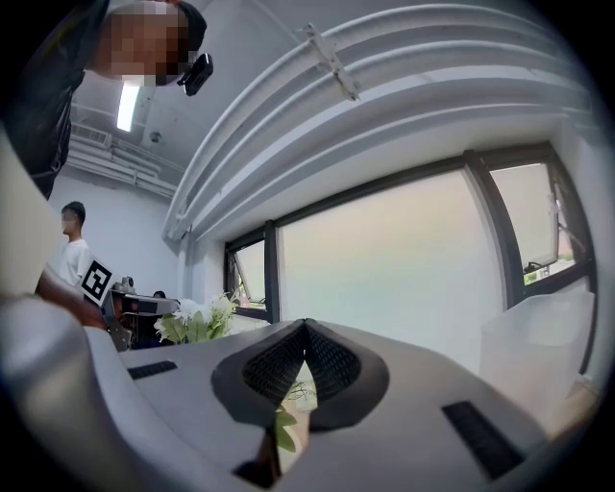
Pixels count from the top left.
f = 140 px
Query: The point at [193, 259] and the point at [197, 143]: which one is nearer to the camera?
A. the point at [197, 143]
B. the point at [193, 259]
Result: A.
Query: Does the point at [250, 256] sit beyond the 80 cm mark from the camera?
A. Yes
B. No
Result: A.
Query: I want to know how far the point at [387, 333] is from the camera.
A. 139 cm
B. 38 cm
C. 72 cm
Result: C.
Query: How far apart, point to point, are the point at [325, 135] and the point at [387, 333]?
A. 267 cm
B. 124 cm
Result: B.
